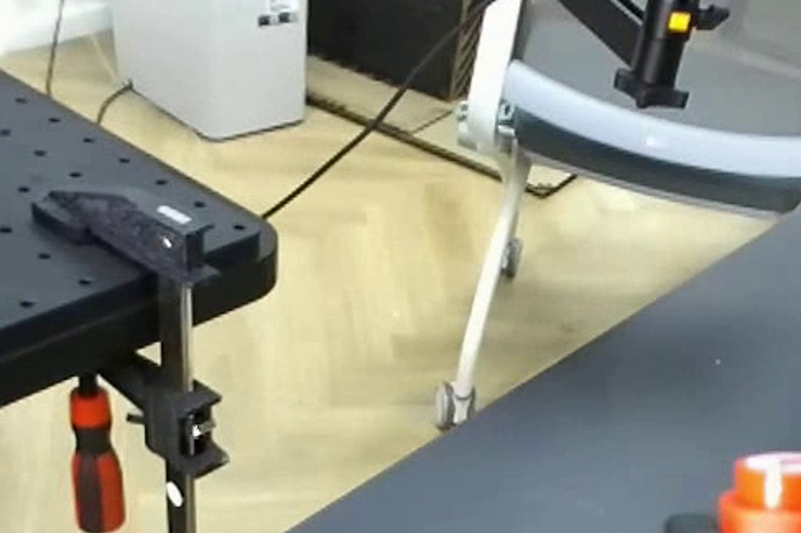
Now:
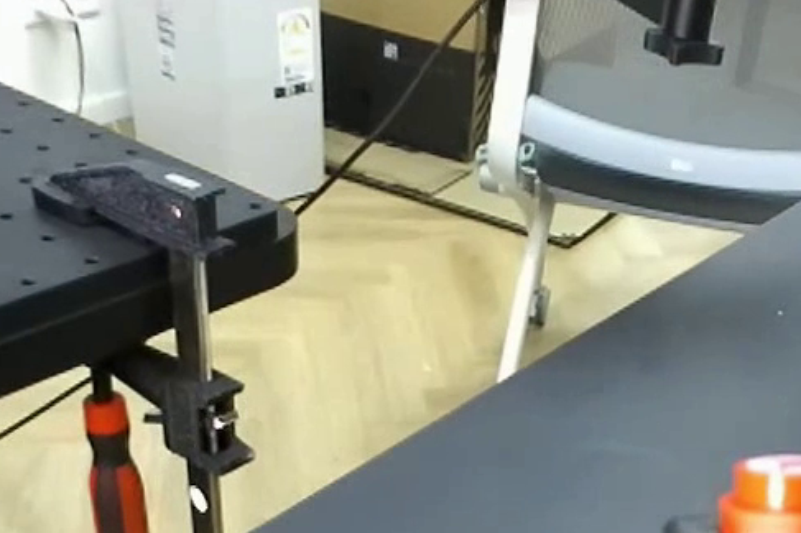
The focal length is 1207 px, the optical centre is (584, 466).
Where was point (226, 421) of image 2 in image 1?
[204, 429]
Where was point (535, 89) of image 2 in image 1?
[516, 55]
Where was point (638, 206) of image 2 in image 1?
[612, 177]
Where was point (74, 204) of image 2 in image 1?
[71, 223]
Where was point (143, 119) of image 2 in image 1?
[124, 38]
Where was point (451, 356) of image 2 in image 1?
[421, 303]
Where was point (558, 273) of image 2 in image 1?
[532, 225]
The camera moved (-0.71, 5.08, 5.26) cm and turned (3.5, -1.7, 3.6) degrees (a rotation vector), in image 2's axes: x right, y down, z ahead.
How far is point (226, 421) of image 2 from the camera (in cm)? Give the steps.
In image 1: (204, 429)
Lens distortion: small
Without the rotation = (204, 429) rotated by (-3.5, 1.7, -3.6) degrees = (244, 525)
Disparity in y = 525 - 421 = 104 px
Pixels from centre = 525 - 466 = 59 px
Depth = (focal length * move down - pixels from centre * move ahead) / disparity = (1207 * 5.08 - 59 * 5.26) / 104 = (6131.56 - 310.34) / 104 = 5821.22 / 104 = 56.0 cm
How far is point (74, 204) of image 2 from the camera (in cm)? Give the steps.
In image 1: (71, 223)
Lens distortion: small
Without the rotation = (71, 223) rotated by (-3.5, 1.7, -3.6) degrees = (106, 332)
Disparity in y = 332 - 204 = 128 px
Pixels from centre = 332 - 466 = -134 px
Depth = (focal length * move down - pixels from centre * move ahead) / disparity = (1207 * 5.08 - (-134) * 5.26) / 128 = (6131.56 - (-704.84)) / 128 = 6836.4 / 128 = 53.4 cm
